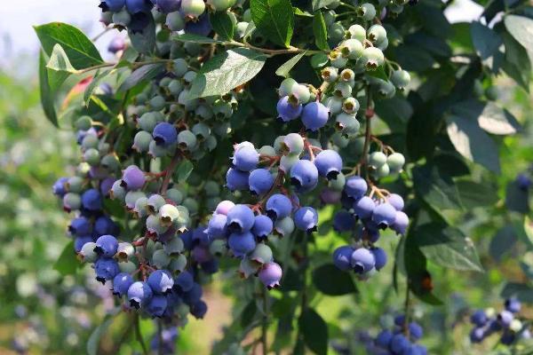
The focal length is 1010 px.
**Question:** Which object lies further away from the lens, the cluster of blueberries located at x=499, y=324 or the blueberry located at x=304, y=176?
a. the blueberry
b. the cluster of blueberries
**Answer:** b

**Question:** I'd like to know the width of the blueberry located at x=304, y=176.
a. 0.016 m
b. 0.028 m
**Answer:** a

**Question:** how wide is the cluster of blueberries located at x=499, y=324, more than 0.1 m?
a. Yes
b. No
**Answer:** b

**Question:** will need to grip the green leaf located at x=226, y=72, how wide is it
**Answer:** 0.020 m

